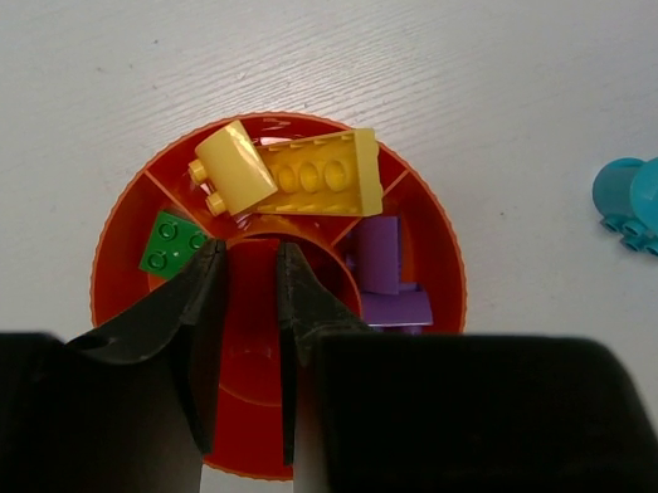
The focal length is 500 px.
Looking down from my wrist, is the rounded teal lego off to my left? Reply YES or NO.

NO

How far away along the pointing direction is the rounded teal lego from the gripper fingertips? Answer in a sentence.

The rounded teal lego is 8.0cm ahead.

